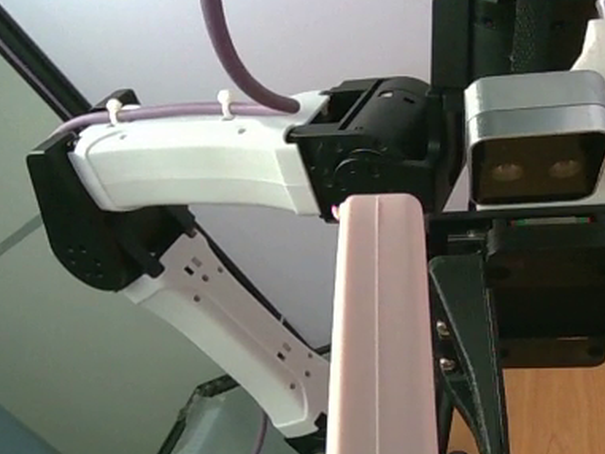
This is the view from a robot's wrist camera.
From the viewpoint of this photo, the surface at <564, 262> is 0.22m away.
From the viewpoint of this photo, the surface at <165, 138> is 0.40m away.
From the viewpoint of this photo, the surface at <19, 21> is 0.79m away.
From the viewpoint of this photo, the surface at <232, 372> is 0.53m away.
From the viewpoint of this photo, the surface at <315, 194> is 0.35m away.
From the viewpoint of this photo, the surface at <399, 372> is 0.07m away.
